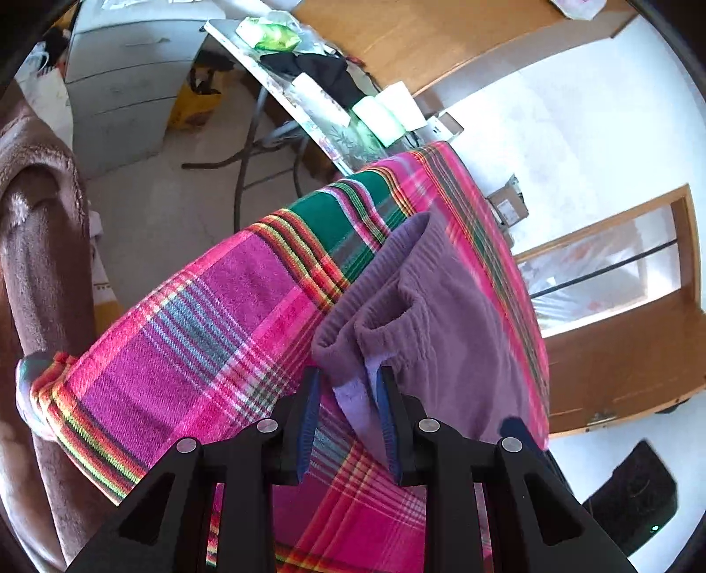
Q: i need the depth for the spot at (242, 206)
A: Roughly 904 mm
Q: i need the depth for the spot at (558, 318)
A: Roughly 1703 mm
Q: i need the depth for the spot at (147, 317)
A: Roughly 83 mm
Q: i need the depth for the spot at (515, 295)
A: Roughly 516 mm
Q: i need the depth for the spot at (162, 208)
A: Roughly 683 mm
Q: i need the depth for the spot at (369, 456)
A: Roughly 135 mm
